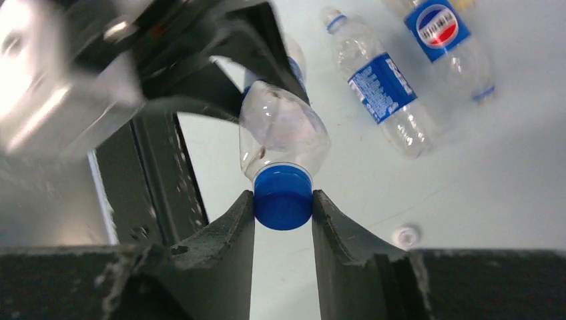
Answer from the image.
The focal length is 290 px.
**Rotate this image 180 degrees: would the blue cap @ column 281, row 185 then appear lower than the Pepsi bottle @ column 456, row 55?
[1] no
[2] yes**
1

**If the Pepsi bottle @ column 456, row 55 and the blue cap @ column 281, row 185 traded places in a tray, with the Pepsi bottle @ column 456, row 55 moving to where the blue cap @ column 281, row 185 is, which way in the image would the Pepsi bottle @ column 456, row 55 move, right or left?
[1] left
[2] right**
1

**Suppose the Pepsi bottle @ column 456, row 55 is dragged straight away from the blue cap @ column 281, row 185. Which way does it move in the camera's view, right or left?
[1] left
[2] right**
2

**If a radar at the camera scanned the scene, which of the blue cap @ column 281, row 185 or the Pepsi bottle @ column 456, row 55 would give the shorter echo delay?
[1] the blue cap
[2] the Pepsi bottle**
1

